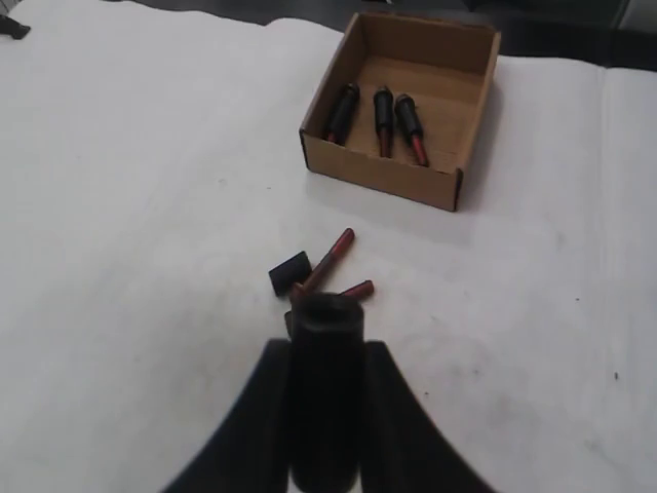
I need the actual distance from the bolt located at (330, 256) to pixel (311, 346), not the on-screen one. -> 10.9 inches
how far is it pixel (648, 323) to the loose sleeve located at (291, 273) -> 9.4 inches
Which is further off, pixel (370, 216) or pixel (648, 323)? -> Pixel (370, 216)
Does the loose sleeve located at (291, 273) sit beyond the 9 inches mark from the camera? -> Yep
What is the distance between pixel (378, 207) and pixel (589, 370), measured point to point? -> 7.3 inches
